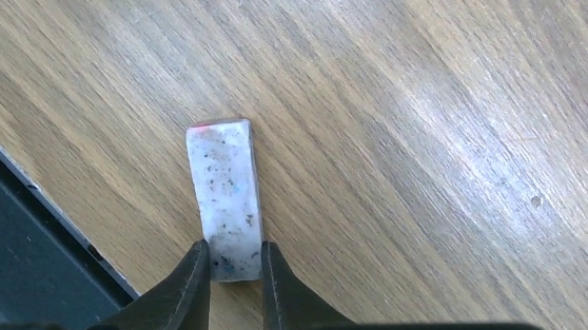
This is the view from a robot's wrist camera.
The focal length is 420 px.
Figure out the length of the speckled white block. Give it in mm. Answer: Approximately 53 mm.
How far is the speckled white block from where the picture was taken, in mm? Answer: Around 130 mm.
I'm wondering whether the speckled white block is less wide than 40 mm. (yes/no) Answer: Yes
